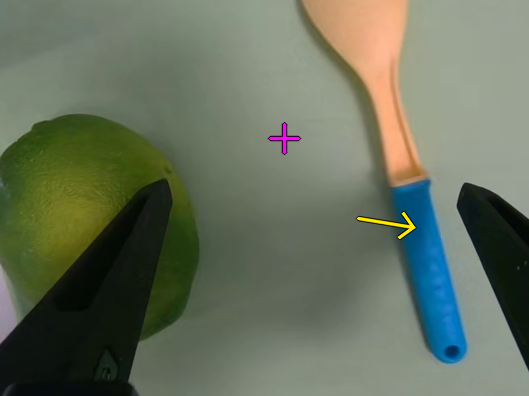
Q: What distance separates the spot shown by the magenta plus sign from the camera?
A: 6.7 inches
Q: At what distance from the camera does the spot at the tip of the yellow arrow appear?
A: 5.9 inches
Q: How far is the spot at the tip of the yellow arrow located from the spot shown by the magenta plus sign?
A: 2.6 inches
